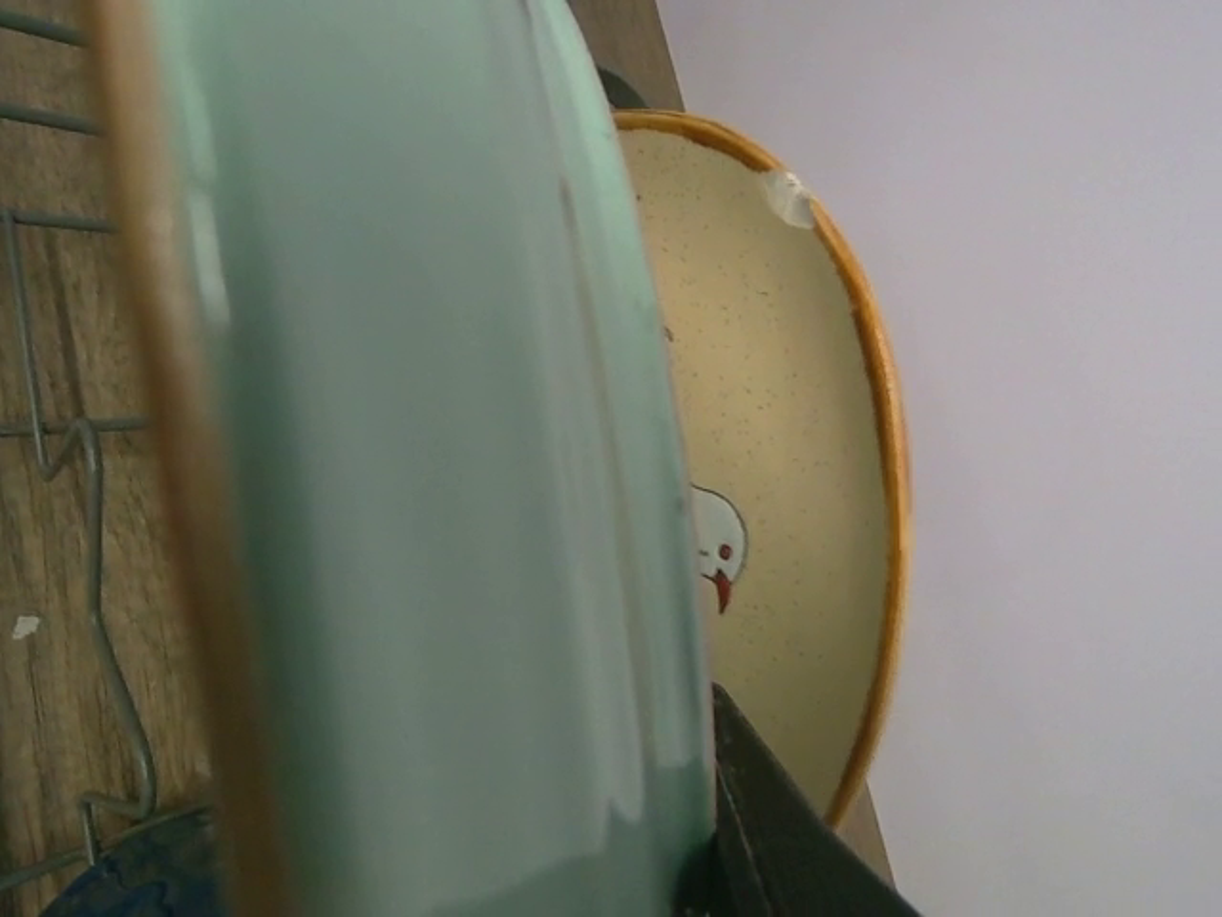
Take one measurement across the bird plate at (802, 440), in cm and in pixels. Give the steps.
Physical size ~ 12.9 cm
Edge pixels: (736, 130), (855, 801)
Size in the image = sqrt((855 - 736)**2 + (801 - 130)**2) = 681 px
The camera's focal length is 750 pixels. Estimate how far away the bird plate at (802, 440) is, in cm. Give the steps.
Depth = focal length * physical size / size in the image = 750 * 12.9 / 681 = 14.2 cm
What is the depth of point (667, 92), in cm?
45.9
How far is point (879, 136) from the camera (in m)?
0.386
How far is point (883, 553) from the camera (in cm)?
12.8
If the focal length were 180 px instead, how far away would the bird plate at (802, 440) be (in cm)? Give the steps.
Depth = focal length * physical size / size in the image = 180 * 12.9 / 681 = 3.4 cm
